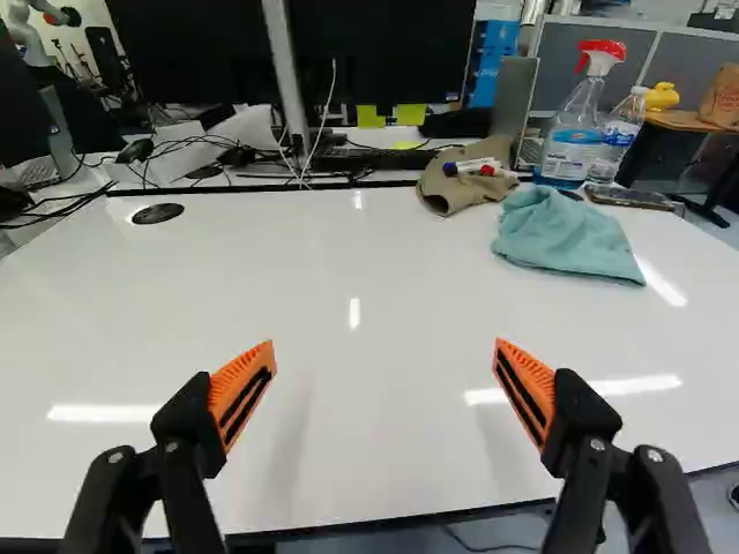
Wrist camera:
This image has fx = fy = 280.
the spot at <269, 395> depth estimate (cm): 24.9
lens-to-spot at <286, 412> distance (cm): 23.7
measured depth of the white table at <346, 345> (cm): 29.4
